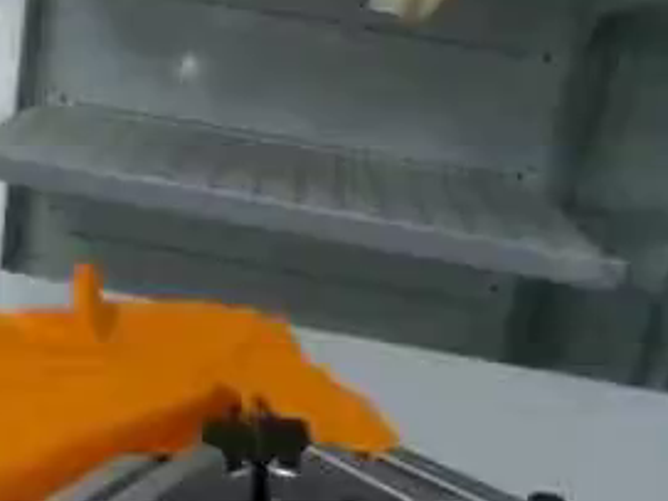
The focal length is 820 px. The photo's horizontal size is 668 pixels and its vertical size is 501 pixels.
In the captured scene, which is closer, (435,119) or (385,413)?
(385,413)

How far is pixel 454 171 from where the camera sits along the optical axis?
1404 millimetres

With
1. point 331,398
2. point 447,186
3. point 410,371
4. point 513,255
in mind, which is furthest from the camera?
point 447,186

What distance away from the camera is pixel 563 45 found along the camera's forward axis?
53.63 inches

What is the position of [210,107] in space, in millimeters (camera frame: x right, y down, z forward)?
(-212, -243, 1383)

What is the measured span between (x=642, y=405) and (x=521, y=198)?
0.83m

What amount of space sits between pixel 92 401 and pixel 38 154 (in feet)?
2.50

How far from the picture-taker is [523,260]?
1.08 m

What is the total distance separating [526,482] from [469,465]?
27 millimetres

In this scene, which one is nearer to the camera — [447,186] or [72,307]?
[72,307]

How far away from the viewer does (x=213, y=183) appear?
1089 mm

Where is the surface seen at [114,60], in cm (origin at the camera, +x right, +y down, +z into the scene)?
(-37.3, -32.2, 135.5)

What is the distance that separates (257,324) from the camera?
1.670ft

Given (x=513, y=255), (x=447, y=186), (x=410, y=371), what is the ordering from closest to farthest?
(x=410, y=371), (x=513, y=255), (x=447, y=186)

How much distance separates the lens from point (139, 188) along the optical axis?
1.05m

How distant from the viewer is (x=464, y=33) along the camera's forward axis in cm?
134.9

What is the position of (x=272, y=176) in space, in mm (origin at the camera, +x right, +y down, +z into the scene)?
(-91, -106, 1173)

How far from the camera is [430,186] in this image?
128.7cm

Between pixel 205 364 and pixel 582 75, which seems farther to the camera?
pixel 582 75

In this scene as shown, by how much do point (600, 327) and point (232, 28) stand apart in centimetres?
73.1

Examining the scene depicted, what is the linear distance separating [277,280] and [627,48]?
2.164 ft

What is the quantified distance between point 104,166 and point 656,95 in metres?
0.79

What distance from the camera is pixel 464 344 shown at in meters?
1.47
